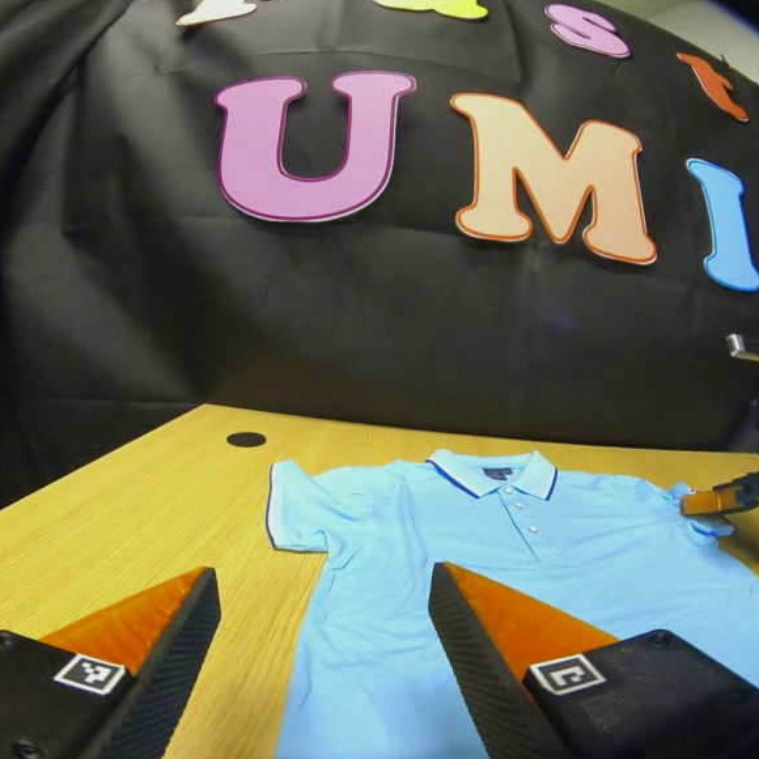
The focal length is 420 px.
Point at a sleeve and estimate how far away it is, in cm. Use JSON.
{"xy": [316, 503], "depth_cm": 38.0}
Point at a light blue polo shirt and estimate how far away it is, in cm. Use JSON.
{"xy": [584, 538], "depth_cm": 32.6}
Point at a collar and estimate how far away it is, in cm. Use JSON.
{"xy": [531, 479], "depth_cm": 44.4}
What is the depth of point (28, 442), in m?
0.64
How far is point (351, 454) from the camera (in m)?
0.52
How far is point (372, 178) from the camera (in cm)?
51.6
